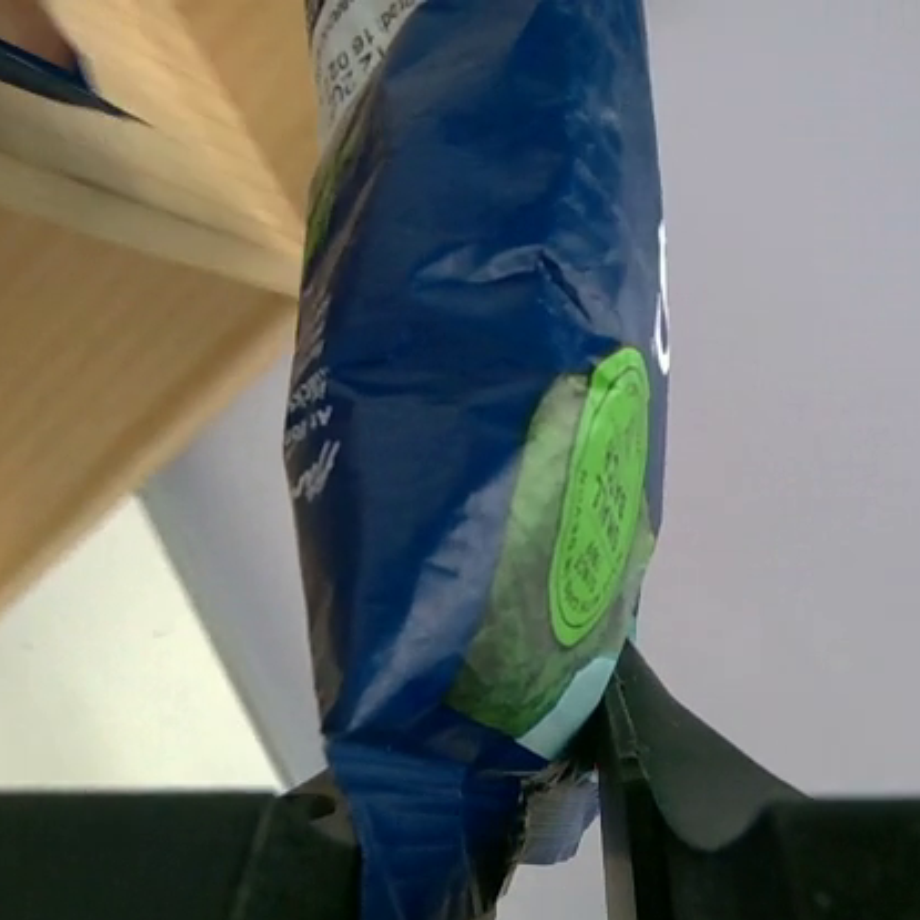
### How far do I shift left or right to line up with the bag located at (473, 426) (centimeters)?
0.6cm left

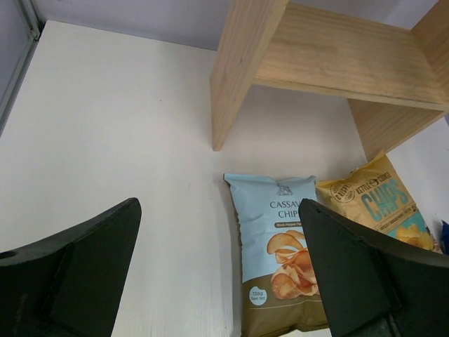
### How far do I shift left or right to line up with the bag located at (281, 296) (centimeters)?
8.6cm right

